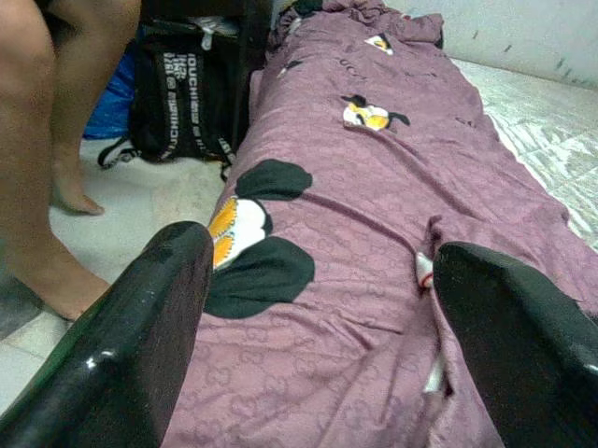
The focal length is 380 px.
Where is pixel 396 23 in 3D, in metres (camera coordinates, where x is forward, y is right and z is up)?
(1.147, 0.295, 0.598)

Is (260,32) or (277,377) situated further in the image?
(260,32)

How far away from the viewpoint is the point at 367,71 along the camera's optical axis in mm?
832

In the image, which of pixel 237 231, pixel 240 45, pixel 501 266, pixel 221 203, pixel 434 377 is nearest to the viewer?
pixel 501 266

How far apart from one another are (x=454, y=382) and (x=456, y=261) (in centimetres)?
14.0

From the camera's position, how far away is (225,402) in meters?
0.214

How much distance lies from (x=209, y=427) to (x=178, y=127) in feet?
3.247

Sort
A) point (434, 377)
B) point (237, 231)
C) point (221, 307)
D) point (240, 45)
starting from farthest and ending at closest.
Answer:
1. point (240, 45)
2. point (237, 231)
3. point (221, 307)
4. point (434, 377)

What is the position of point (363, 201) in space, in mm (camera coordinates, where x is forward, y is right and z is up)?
(426, 72, 22)

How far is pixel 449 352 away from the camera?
0.216 meters

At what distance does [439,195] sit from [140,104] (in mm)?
920

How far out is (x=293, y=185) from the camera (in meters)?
0.427

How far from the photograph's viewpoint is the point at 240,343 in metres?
0.258

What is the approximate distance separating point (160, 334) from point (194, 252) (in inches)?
0.97

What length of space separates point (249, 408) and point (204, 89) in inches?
39.09

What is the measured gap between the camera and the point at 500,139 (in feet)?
2.336

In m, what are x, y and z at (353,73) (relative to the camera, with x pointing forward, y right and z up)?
(0.811, 0.116, 0.316)

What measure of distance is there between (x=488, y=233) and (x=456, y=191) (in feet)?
0.518

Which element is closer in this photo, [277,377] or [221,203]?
[277,377]

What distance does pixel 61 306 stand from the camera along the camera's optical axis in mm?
700

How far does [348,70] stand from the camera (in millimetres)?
812

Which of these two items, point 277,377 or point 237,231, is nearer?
point 277,377

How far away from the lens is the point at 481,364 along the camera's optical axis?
8.1 centimetres
